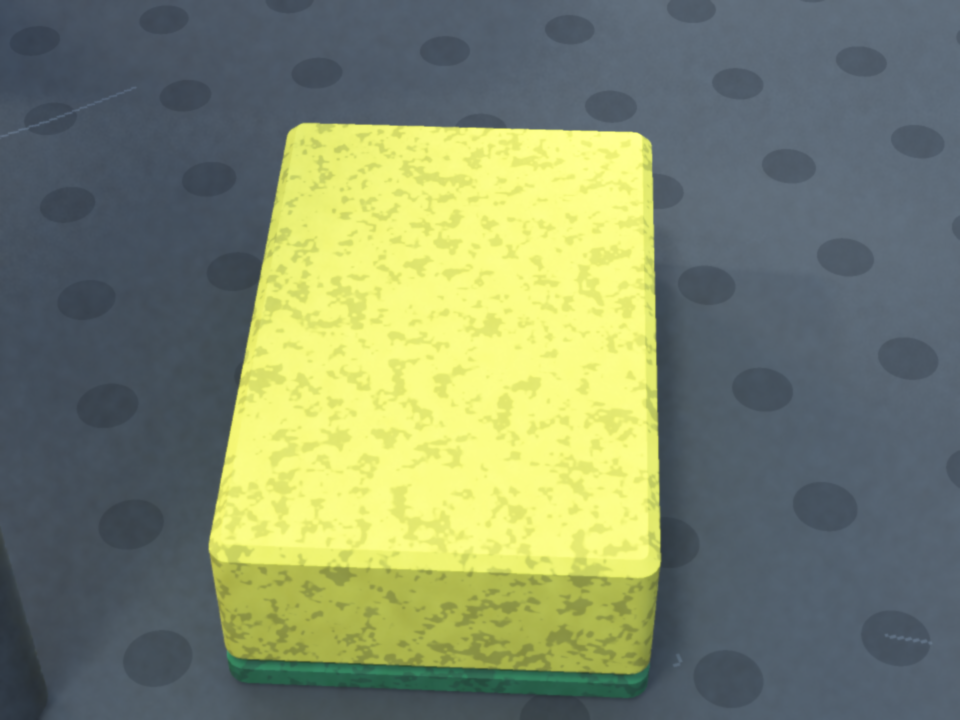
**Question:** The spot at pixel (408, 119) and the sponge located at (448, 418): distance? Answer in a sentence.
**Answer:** Going straight from the spot at pixel (408, 119) to the sponge located at (448, 418) covers 0.131m.

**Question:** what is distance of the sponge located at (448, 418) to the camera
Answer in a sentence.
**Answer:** The sponge located at (448, 418) appears at a camera distance of 0.318m.

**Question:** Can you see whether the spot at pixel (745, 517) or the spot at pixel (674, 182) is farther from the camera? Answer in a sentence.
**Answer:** Comparing how far the spot at pixel (745, 517) and the spot at pixel (674, 182) are from the camera, the farther is the spot at pixel (674, 182).

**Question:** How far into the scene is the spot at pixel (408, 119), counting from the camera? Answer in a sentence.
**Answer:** Relative to the camera, the spot at pixel (408, 119) sits at a depth of 0.432m.

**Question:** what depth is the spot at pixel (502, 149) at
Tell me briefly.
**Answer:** The spot at pixel (502, 149) sits 0.368m from the camera.

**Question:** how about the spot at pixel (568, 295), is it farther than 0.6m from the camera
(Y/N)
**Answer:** N

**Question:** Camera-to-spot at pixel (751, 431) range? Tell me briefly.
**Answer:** The spot at pixel (751, 431) sits 0.364m from the camera.

